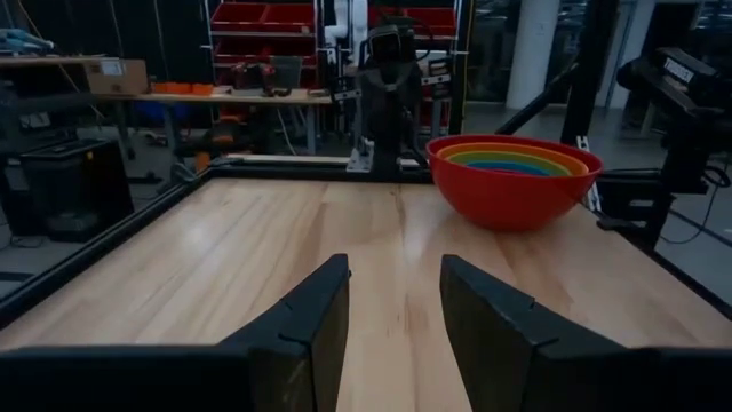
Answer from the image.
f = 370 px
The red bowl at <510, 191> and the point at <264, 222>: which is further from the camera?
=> The point at <264, 222>.
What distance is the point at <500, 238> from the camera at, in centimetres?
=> 54.8 cm.
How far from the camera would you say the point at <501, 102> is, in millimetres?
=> 5221 mm.
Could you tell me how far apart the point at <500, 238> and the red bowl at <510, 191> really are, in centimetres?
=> 8.6 cm.
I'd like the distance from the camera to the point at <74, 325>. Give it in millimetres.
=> 360 mm.
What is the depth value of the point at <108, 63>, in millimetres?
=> 2690 mm.
